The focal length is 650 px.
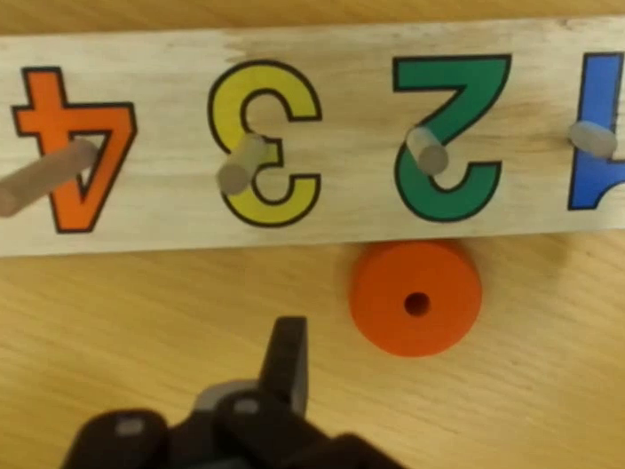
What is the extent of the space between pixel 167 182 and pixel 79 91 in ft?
0.093

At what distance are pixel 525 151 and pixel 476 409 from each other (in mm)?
87

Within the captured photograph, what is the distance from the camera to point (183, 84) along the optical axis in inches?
6.12

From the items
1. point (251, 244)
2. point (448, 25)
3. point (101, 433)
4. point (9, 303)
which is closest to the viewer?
point (101, 433)

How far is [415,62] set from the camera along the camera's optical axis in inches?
5.98

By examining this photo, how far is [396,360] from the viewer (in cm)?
19.5

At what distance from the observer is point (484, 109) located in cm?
15.5

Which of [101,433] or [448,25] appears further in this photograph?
[448,25]

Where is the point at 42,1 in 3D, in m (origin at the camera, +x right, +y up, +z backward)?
(-0.064, 0.055, -0.162)

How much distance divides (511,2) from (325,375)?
0.382ft

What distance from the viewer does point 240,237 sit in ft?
0.554

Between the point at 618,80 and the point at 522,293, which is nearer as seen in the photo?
the point at 618,80

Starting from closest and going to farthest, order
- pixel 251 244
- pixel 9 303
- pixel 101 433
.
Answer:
pixel 101 433 → pixel 251 244 → pixel 9 303

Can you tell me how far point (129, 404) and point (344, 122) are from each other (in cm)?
11.1

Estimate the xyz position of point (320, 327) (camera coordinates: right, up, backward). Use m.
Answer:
(0.003, -0.027, -0.192)

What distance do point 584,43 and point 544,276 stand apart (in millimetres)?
67

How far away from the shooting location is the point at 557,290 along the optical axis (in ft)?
0.608

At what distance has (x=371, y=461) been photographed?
0.298 ft

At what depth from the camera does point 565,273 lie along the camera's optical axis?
18.3 centimetres

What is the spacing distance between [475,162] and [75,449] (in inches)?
4.27

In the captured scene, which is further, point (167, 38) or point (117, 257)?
point (117, 257)

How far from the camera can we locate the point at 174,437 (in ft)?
0.372

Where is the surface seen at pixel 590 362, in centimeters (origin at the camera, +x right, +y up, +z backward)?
(8.6, -3.9, -19.4)
